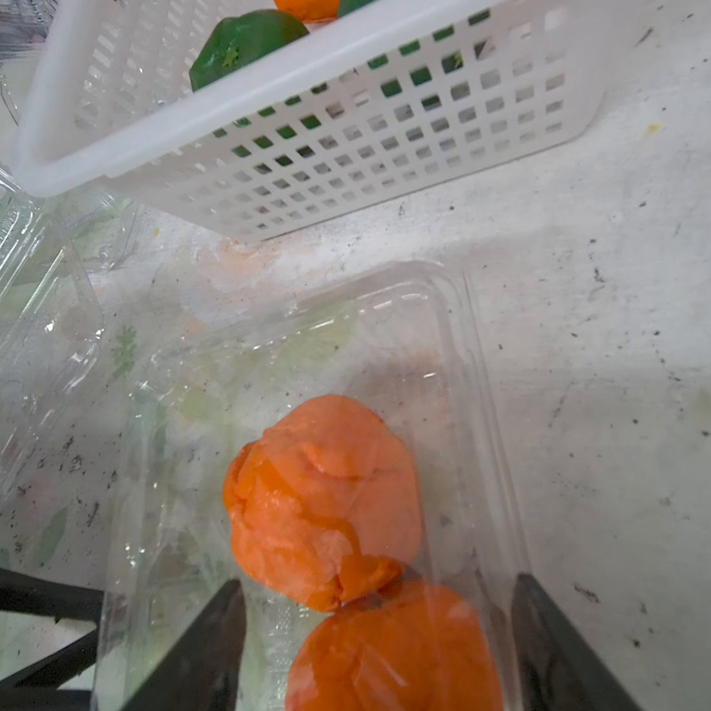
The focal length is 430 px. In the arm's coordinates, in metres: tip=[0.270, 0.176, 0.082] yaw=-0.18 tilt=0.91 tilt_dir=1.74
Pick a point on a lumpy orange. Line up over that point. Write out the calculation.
Lumpy orange: pixel (393, 661)
Spot straight below the gripper: (460, 570)
Offset right in the picture ≈ -0.005 m
Offset up in the picture ≈ -0.016 m
Picture right, in the arm's axes = (cos(yaw), sin(yaw)) = (cos(-0.18), sin(-0.18)) = (0.984, -0.179)
Picture up, in the arm's axes = (-sin(yaw), cos(yaw)) = (0.179, 0.984)
Move = offset right · picture right + offset up · picture up = -0.005 · (0.984, -0.179) + (-0.016) · (0.179, 0.984) = (-0.008, -0.015) m
Goal = tip + move = (0.270, 0.176) + (-0.008, -0.015) = (0.262, 0.161) m
Length of the move = √((-0.008)² + (-0.015)²) = 0.017 m
Lined up before the move (within 0.02 m)? 0.017 < 0.02, so yes
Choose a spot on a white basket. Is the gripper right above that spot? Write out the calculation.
White basket: pixel (371, 120)
Spot straight below the gripper: (460, 570)
Offset right in the picture ≈ -0.009 m
Offset up in the picture ≈ 0.147 m
Picture right, in the arm's axes = (cos(yaw), sin(yaw)) = (cos(-0.18), sin(-0.18)) = (0.984, -0.179)
Picture up, in the arm's axes = (-sin(yaw), cos(yaw)) = (0.179, 0.984)
Move = offset right · picture right + offset up · picture up = -0.009 · (0.984, -0.179) + 0.147 · (0.179, 0.984) = (0.017, 0.146) m
Goal = tip + move = (0.270, 0.176) + (0.017, 0.146) = (0.287, 0.322) m
Length of the move = √(0.017² + 0.146²) = 0.147 m
Lined up (within 0.02 m)? 0.147 ≥ 0.02, so no
